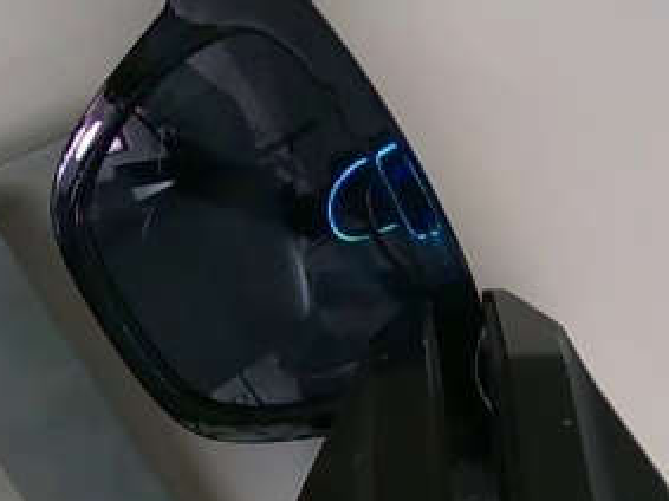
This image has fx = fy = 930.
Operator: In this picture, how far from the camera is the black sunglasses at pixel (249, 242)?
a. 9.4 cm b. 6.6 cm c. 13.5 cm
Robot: c
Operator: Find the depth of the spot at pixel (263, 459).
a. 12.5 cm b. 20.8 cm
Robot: b
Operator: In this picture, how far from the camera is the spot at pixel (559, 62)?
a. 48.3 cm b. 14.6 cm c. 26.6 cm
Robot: c
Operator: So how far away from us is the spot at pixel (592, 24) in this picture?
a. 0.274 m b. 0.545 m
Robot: a
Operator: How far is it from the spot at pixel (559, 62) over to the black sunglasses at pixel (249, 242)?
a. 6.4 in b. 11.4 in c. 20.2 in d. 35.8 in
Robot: a
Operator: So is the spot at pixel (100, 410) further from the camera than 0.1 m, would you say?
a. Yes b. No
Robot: a
